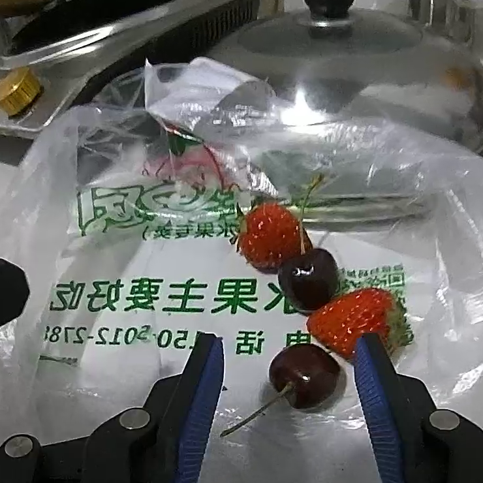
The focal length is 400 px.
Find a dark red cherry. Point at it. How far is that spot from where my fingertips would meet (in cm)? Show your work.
Where the fingertips would meet: pixel (291, 348), depth ≈ 12.9 cm
Dark red cherry: pixel (307, 376), depth ≈ 14.6 cm
Forward = object depth - fingertip depth = 14.6 - 12.9 = 1.7 cm
Right of the fingertips ≈ 0.6 cm
Down from the fingertips ≈ 1.6 cm
Distance = √(forward² + right² + down²) = √(1.7² + 0.6² + 1.6²) = 2.4 cm
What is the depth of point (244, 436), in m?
0.148
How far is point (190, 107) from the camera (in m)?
0.211
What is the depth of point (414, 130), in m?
0.169
